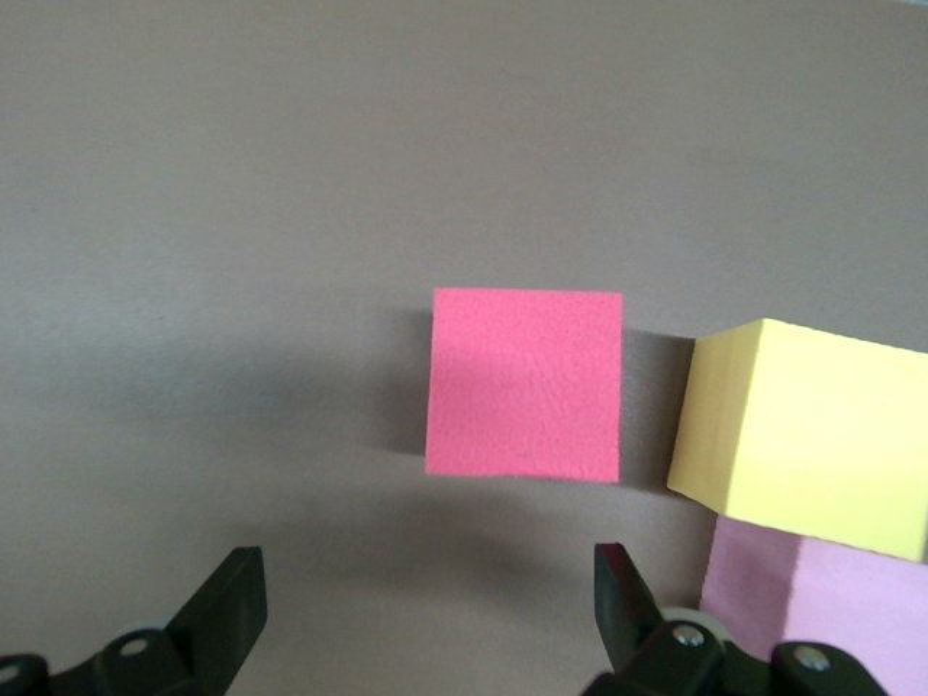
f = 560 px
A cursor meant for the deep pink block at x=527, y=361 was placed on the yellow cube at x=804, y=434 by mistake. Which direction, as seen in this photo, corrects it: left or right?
Left

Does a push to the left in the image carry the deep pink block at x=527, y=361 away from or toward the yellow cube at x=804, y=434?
Away from

